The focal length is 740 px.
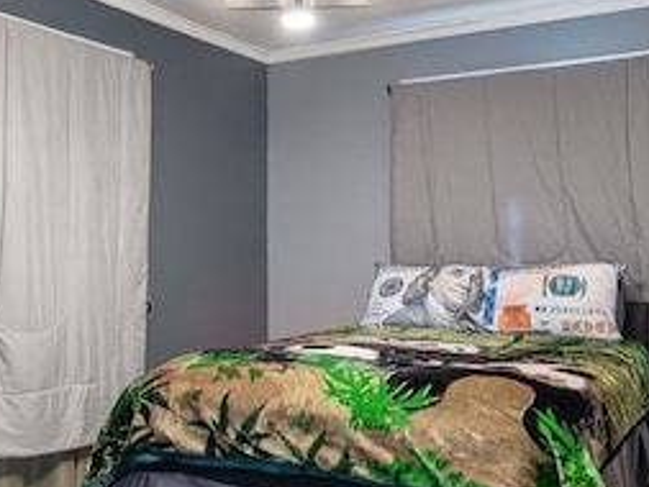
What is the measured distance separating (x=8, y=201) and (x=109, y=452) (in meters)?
1.19

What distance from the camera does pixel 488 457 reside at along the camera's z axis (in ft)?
6.08

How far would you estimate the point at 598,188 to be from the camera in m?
3.83

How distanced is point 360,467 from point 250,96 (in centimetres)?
315

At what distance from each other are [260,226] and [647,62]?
7.87 feet

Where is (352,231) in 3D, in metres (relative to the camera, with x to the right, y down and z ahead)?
(0.16, -0.07, 4.58)

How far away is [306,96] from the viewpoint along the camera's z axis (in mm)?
4747

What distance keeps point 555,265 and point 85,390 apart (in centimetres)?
237

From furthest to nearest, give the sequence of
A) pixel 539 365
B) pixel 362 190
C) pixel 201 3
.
pixel 362 190, pixel 201 3, pixel 539 365

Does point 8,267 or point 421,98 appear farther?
point 421,98

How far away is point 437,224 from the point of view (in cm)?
421

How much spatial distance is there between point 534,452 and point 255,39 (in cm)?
339

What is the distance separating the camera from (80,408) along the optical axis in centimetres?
324

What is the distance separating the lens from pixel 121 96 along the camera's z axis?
354 cm

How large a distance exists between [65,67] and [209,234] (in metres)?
1.37

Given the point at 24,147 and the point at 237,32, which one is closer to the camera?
the point at 24,147

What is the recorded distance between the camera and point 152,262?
12.6 ft

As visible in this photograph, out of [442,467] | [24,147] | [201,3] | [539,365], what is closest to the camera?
[442,467]

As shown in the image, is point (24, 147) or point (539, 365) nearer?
point (539, 365)

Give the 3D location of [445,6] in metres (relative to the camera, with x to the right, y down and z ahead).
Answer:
(0.64, -1.27, 3.97)

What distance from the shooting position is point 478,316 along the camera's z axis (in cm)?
366

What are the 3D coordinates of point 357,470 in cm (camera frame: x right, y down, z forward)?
(9, 61, 200)

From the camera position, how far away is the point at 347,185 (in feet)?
15.1
